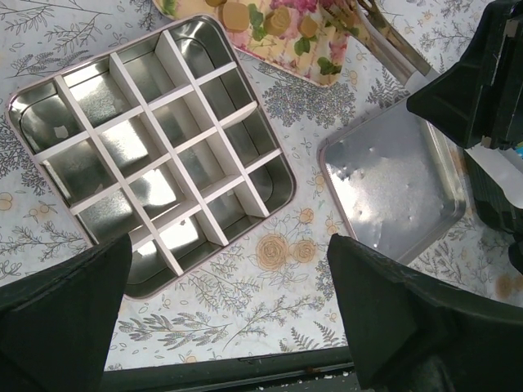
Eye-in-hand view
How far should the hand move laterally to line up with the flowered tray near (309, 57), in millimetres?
Right 83 millimeters
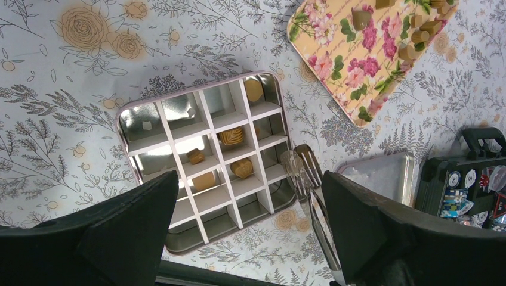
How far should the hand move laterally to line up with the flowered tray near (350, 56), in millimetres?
Right 149 millimeters
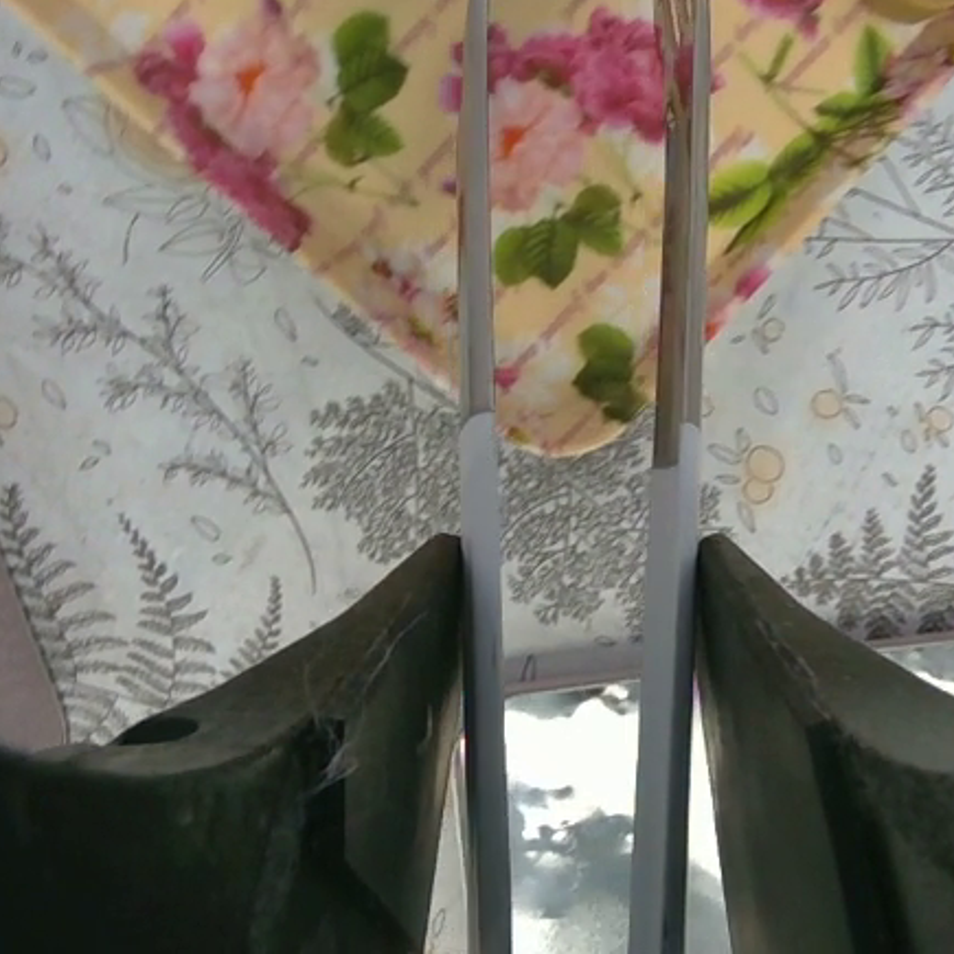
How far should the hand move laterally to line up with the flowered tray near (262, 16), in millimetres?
Left 78 millimeters
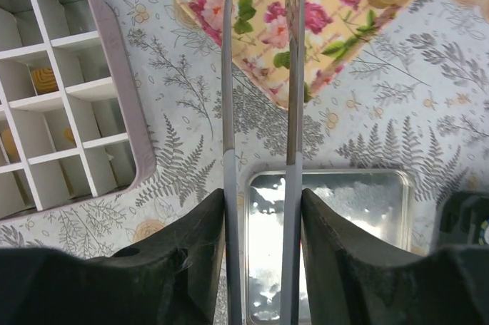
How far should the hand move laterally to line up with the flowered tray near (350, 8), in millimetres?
Right 89 millimeters
